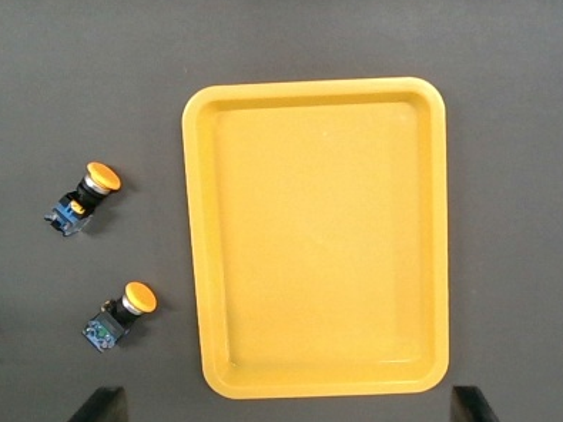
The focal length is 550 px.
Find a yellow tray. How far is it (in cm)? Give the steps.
Location: (318, 177)
Opposite edges: (311, 81), (326, 395)
Size in the image = sqrt((326 - 311)^2 + (395 - 81)^2) = 314 px
Actual size: about 33.1 cm
Depth = focal length * actual size / size in the image = 550 * 33.1 / 314 = 58.0 cm
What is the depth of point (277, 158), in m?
0.59
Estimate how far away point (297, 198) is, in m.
0.59
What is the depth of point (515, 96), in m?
0.58
